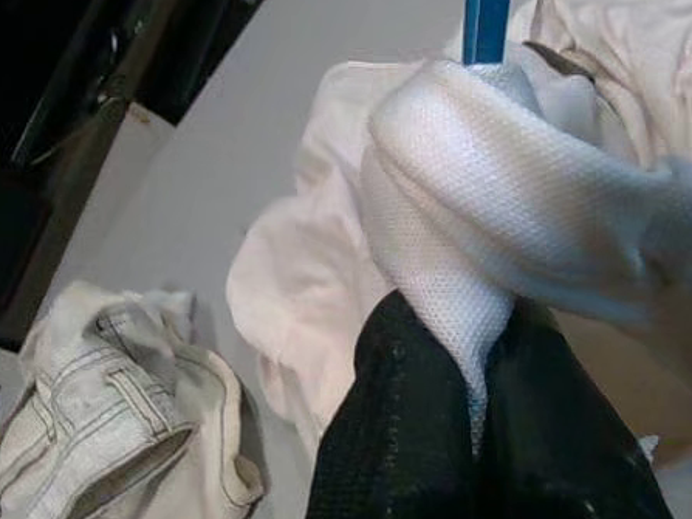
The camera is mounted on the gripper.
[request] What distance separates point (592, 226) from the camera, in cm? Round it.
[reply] 6 centimetres
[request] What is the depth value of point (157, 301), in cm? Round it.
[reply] 54 centimetres
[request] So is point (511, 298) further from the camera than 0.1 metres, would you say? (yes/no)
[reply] No
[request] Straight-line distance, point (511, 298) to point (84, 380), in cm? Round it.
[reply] 37 centimetres
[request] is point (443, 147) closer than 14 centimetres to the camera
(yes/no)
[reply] Yes
